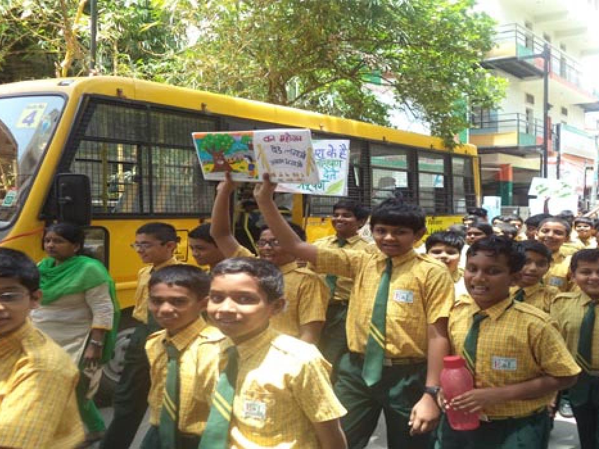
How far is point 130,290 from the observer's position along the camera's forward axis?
5171 mm

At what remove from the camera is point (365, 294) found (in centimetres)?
314

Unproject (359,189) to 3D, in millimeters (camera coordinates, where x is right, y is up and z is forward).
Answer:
(694, 402, 7631)

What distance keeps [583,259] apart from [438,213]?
579 cm

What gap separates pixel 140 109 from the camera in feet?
17.6

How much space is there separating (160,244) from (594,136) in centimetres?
2641

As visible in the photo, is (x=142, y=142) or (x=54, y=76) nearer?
(x=142, y=142)

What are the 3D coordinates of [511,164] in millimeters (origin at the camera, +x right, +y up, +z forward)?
(7269, 2060, 22738)

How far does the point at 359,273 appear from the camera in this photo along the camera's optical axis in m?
3.22

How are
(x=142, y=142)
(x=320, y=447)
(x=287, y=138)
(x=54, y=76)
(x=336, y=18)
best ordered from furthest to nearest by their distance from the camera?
(x=54, y=76), (x=336, y=18), (x=142, y=142), (x=287, y=138), (x=320, y=447)

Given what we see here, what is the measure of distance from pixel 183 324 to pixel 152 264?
6.11ft

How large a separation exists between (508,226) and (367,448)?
135 inches

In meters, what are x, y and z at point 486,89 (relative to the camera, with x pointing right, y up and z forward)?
(3.22, 2.32, 11.39)

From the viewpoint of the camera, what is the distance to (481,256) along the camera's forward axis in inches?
106

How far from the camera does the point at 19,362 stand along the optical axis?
189cm

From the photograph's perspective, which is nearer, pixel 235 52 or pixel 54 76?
pixel 235 52

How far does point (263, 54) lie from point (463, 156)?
3.36m

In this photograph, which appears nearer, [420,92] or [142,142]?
[142,142]

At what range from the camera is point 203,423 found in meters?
2.33

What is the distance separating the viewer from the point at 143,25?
36.9 feet

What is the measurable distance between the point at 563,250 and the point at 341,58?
6495 mm

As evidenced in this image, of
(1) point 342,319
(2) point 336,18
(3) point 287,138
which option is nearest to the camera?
(3) point 287,138

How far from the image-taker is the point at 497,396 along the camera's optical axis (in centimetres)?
246
